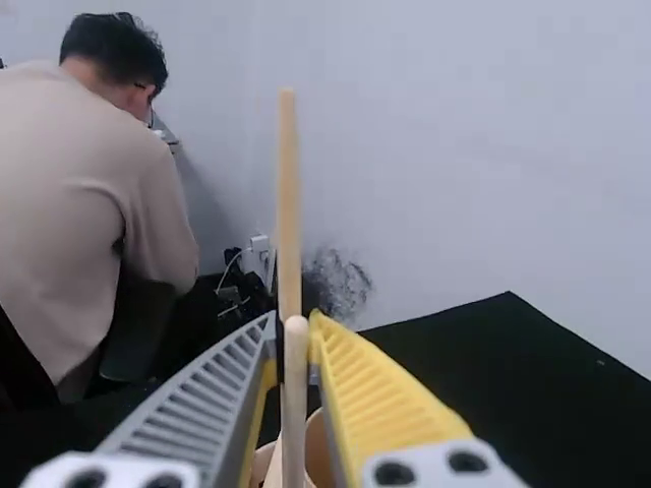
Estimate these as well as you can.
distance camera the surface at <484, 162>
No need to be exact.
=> Its depth is about 73 cm.
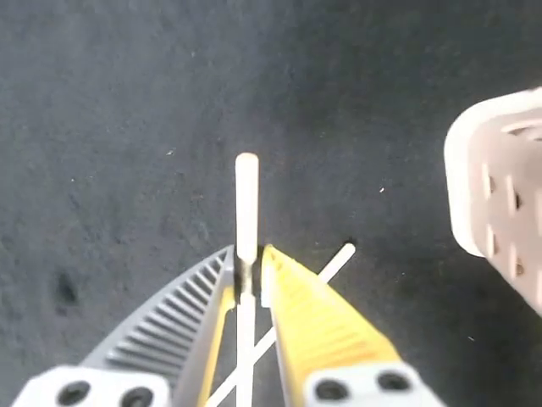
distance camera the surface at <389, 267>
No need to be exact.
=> Its depth is about 19 cm.
